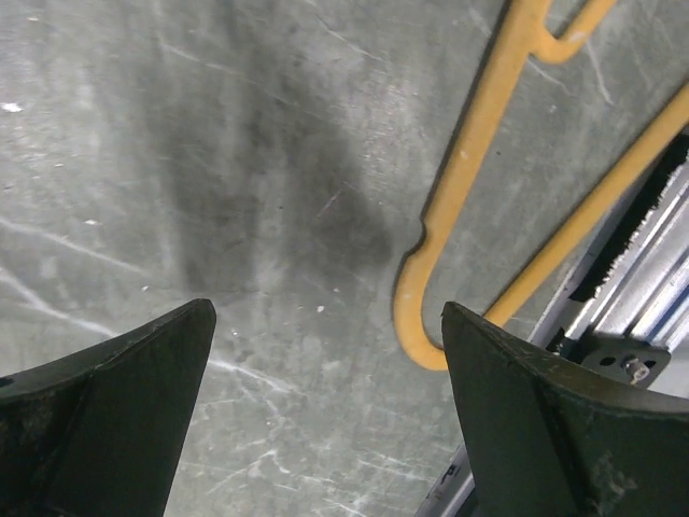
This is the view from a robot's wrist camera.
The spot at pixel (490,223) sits 0.177 m from the camera.
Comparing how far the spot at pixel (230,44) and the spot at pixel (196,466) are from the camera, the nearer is the spot at pixel (230,44).
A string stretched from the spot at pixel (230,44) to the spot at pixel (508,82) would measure 0.093 m.
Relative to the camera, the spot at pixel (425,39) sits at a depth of 0.133 m.
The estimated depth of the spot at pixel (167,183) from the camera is 0.137 m.
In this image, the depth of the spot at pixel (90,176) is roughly 0.130 m.
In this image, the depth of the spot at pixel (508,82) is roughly 0.145 m.
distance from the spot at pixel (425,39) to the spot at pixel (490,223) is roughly 0.079 m
